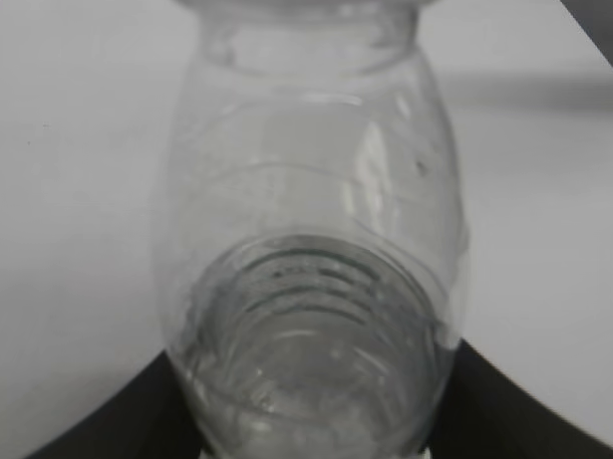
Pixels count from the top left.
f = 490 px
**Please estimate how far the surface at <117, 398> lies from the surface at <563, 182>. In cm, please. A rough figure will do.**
25 cm.

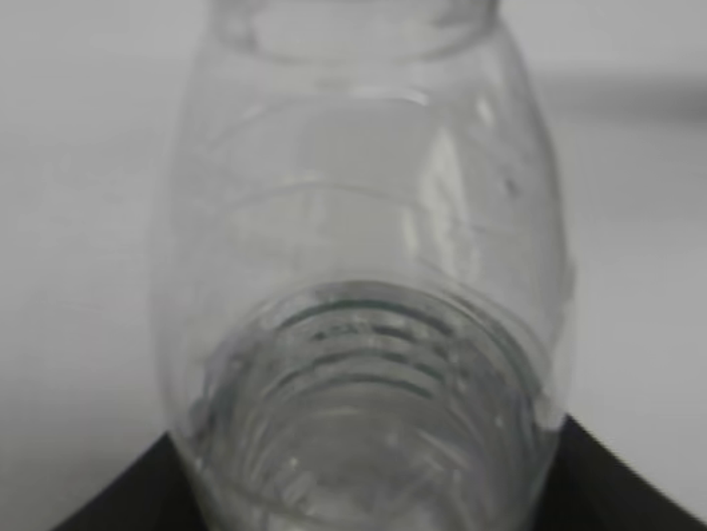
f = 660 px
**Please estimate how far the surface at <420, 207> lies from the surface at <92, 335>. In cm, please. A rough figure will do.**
14 cm.

